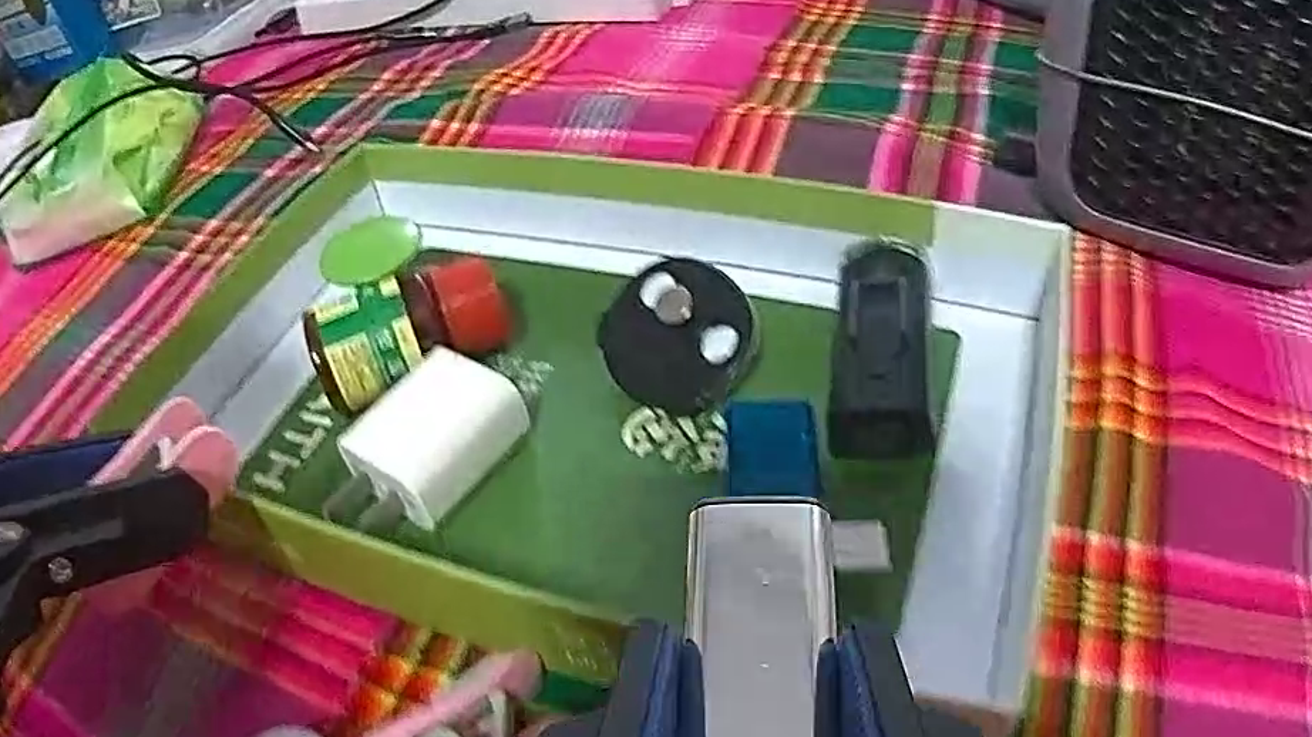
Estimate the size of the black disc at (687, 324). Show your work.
Physical size ≈ 4.1 cm
Opposite edges: (638, 403), (720, 272)
Apparent size = √((720 - 638)² + (403 - 272)²) = 155 px
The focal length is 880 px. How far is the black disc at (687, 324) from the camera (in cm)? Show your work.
Depth = focal length · physical size / apparent size = 880 · 4.1 / 155 = 23.3 cm
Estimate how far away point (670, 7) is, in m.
0.443
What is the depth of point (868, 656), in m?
0.108
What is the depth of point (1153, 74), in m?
0.226
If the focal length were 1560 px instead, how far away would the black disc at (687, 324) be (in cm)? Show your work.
Depth = focal length · physical size / apparent size = 1560 · 4.1 / 155 = 41.3 cm
